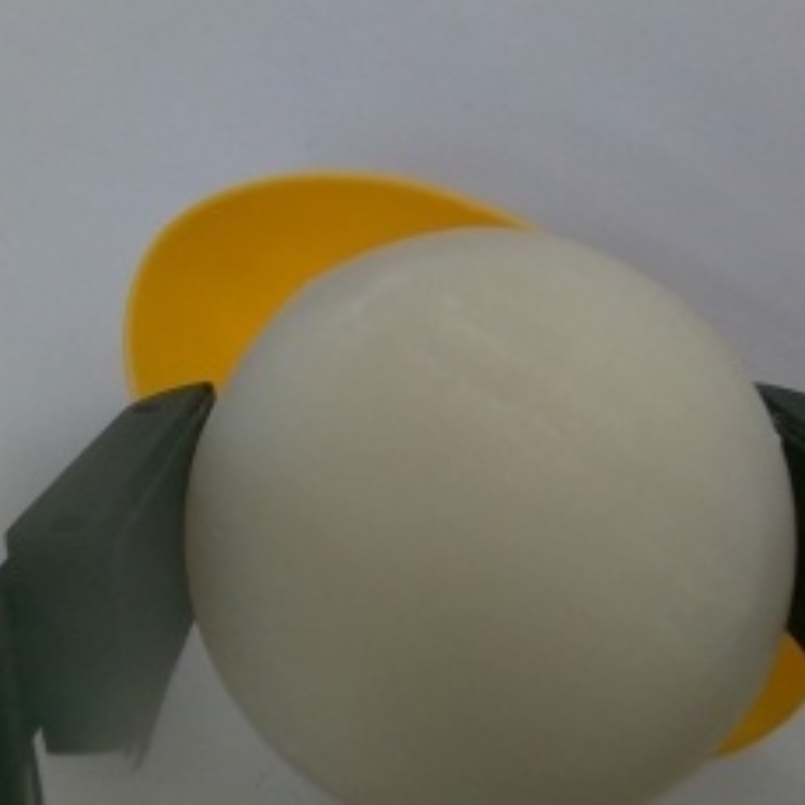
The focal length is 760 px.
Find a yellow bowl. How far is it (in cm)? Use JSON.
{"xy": [281, 225], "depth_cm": 14.5}
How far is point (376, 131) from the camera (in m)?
0.204
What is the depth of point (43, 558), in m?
0.066
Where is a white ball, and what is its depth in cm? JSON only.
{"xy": [495, 533], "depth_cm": 7.1}
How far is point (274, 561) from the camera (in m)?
0.076
